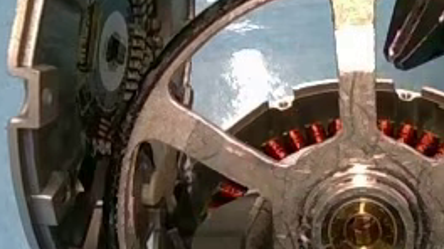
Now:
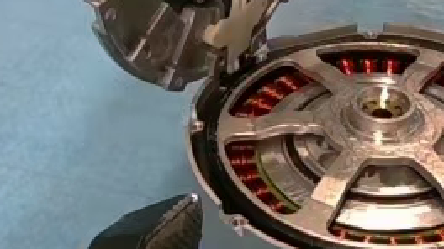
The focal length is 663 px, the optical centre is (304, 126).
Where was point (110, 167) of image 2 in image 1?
out of view
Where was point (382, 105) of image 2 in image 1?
moved
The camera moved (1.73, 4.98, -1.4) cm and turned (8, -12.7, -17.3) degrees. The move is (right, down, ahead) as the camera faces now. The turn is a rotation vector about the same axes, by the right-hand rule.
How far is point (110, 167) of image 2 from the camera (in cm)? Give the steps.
In image 1: out of view, so can't triangulate
Estimated depth: about 18.7 cm
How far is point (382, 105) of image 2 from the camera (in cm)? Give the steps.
In image 1: it moved, so can't triangulate
Estimated depth: about 16.5 cm
